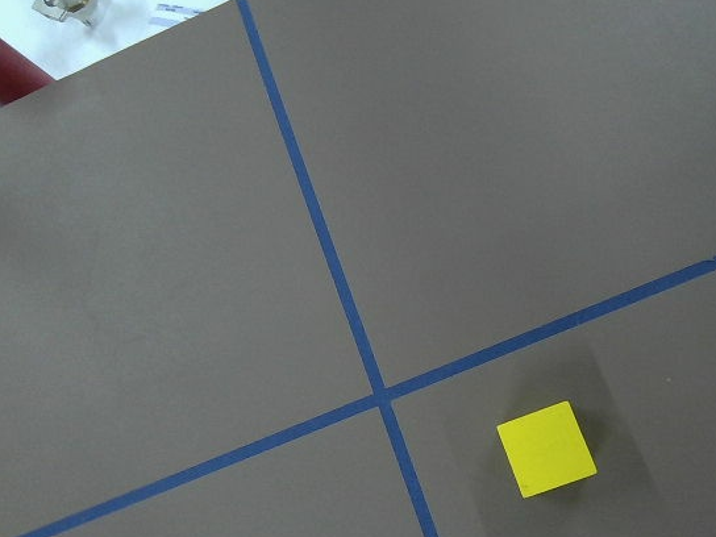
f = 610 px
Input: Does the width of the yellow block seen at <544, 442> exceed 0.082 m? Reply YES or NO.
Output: NO.
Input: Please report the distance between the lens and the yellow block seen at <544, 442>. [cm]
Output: 39.9 cm.
